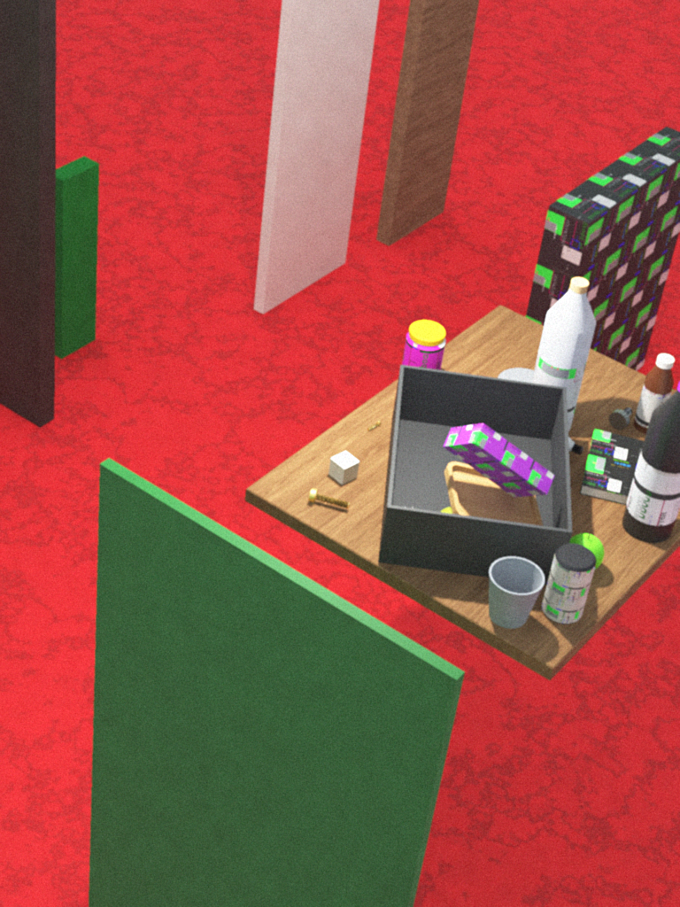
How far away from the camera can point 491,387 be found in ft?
9.935

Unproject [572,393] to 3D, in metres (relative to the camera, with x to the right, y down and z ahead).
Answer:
(0.420, -0.108, 3.048)

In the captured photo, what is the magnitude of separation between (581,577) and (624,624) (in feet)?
4.856

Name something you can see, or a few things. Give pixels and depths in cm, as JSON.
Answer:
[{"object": "bolt", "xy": [327, 499], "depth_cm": 287.0}, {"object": "jar", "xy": [424, 345], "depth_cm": 309.4}]

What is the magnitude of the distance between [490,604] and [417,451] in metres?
0.428

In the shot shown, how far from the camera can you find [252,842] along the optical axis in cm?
271.5

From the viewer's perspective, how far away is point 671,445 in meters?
2.765

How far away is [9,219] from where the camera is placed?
13.438ft

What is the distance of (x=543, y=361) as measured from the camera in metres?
3.022

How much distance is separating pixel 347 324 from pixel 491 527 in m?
2.305

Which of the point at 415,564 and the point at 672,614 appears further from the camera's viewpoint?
the point at 672,614

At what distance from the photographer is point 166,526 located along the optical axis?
247.0cm

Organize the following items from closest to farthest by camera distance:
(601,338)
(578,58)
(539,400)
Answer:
(539,400) → (601,338) → (578,58)

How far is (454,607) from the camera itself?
2718mm

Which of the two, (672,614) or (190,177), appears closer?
(672,614)

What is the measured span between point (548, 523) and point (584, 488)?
118mm

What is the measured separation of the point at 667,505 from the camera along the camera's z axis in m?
2.844

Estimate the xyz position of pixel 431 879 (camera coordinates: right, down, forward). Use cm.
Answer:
(18.6, 86.5, 342.1)
